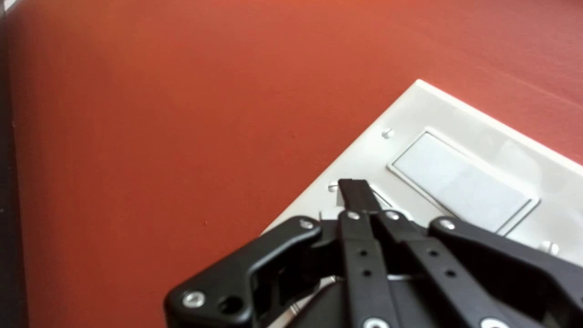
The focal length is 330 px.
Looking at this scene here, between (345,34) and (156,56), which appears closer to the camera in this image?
(345,34)

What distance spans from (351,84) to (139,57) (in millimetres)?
261

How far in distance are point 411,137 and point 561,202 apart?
0.242ft

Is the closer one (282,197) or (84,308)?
(282,197)

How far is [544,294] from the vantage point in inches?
3.74

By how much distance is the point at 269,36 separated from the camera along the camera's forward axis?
0.956 feet

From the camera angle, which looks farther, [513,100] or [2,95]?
[2,95]

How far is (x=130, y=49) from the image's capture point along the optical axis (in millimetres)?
387

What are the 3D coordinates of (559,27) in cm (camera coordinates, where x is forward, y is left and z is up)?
(18.6, -14.8, 7.7)

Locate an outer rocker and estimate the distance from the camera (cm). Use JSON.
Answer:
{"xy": [462, 180], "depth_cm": 16.6}

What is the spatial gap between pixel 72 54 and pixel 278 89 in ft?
1.164

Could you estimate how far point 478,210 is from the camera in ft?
0.516

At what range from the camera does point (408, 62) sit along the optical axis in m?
0.219

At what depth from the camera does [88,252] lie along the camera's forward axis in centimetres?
26.7

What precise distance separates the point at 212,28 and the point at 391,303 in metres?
0.326

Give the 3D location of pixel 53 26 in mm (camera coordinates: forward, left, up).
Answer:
(524, 374, 218)

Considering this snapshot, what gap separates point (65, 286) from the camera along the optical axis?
260 millimetres

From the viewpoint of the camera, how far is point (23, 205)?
1.084 ft
